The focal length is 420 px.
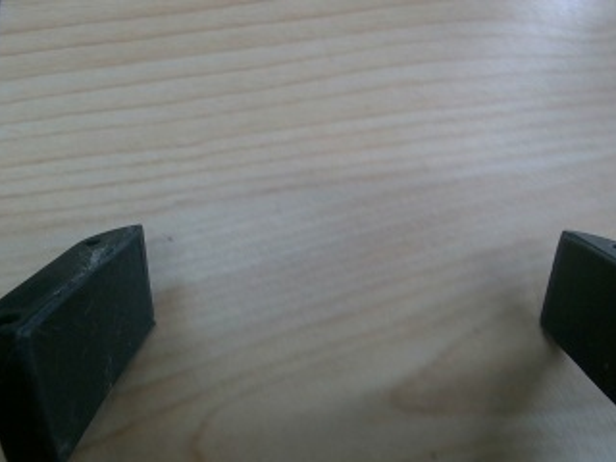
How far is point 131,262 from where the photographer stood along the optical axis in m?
0.080

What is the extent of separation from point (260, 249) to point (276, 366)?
0.029 m

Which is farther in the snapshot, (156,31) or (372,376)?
(156,31)

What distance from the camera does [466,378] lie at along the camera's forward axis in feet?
0.302

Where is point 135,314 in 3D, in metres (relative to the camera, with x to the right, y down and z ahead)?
(-0.033, 0.016, 0.081)

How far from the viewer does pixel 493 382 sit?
0.092 metres

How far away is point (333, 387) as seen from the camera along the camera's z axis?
91 millimetres

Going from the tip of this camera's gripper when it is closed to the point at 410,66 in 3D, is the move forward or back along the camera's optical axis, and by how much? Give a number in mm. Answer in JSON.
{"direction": "forward", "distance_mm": 19}

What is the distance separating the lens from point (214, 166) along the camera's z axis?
11.6cm

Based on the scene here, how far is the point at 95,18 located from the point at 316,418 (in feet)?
0.478

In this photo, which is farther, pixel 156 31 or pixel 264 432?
pixel 156 31

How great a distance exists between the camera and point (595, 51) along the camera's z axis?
0.135m

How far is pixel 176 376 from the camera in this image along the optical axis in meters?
0.093

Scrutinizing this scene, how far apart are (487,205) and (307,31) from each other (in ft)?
0.267

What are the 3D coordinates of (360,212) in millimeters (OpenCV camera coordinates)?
(14, -5, 110)

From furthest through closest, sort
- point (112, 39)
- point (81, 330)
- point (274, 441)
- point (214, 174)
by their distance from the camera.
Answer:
point (112, 39) → point (214, 174) → point (274, 441) → point (81, 330)

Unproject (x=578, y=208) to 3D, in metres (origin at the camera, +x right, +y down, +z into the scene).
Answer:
(0.072, -0.006, 0.110)

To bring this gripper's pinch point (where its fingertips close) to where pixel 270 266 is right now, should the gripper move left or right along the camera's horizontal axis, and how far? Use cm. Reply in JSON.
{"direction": "left", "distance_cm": 1.9}

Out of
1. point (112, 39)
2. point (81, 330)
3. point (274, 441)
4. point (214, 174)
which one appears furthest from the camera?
point (112, 39)

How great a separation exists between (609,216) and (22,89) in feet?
0.572

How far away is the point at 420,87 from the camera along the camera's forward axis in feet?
0.422

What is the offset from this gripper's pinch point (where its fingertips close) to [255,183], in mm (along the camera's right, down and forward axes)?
(-24, -20, 0)

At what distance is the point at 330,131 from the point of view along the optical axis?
12.1 cm

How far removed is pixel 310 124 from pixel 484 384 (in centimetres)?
8.1

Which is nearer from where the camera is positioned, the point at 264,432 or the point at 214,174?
the point at 264,432

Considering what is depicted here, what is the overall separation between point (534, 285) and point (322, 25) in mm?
104

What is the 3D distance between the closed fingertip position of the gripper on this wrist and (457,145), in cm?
4.6
